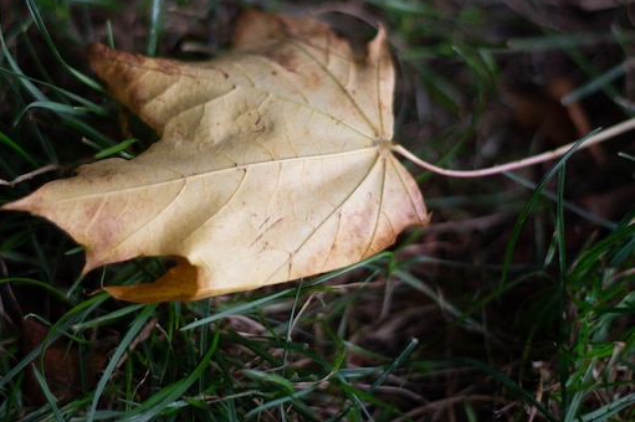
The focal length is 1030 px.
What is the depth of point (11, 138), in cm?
28.1
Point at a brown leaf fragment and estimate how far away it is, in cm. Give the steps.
Position in the image: (244, 164)
Opposite edges: (13, 209), (389, 123)
Span in the image = sqrt((389 - 13)**2 + (209 - 123)**2) = 386 px
Physical span ~ 9.5 cm
Depth = focal length * physical span / span in the image = 1030 * 9.5 / 386 = 25.3 cm
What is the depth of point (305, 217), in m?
0.249
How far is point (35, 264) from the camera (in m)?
0.279
